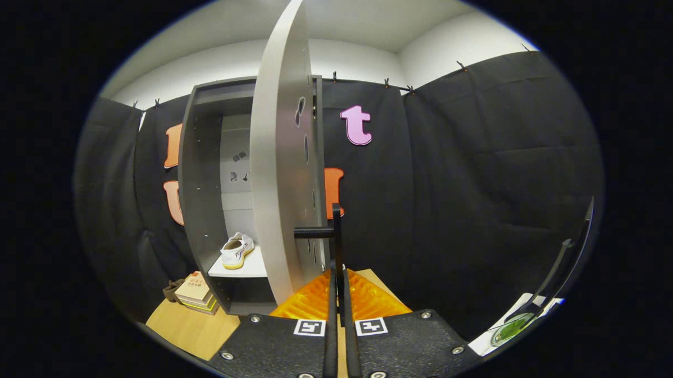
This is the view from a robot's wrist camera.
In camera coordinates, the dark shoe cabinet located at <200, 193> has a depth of 43.2 cm.
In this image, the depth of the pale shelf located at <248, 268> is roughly 42.0 cm.
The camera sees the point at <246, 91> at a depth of 41.2 cm.
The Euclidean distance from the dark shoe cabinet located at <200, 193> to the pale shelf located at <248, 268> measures 28.5 cm.
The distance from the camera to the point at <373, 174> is 103.5 cm.
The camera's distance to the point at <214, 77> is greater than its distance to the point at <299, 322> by 67.2 cm.
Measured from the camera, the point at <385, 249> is 106.2 cm away.
